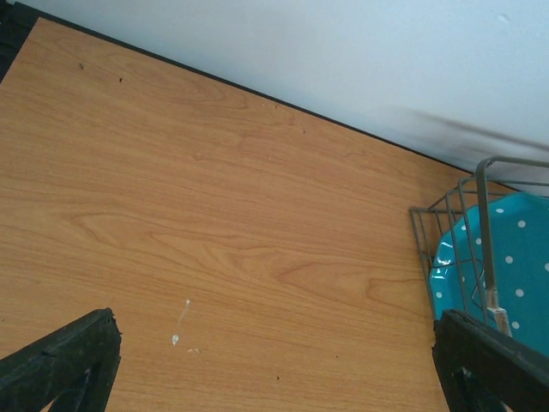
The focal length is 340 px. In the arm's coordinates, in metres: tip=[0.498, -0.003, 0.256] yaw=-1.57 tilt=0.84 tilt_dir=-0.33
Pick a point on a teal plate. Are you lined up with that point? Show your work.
Teal plate: at (519, 215)
Where the gripper would land if lowered straight down: (186, 329)
Error right in the image ≈ 0.299 m
Error up in the image ≈ 0.107 m
Image right, in the arm's axes = (cos(yaw), sin(yaw)) = (cos(-1.57), sin(-1.57)) = (0.001, -1.000)
Image up, in the arm's axes = (-sin(yaw), cos(yaw)) = (1.000, 0.001)
Move = error right × image right + error up × image up = 0.299 × (0.001, -1.000) + 0.107 × (1.000, 0.001) = (0.107, -0.299) m
Goal = tip + move = (0.498, -0.003) + (0.107, -0.299) = (0.605, -0.302) m
Distance to move = √(0.107² + (-0.299)²) = 0.318 m
Lined up (within 0.02 m)? 0.318 ≥ 0.02, so no
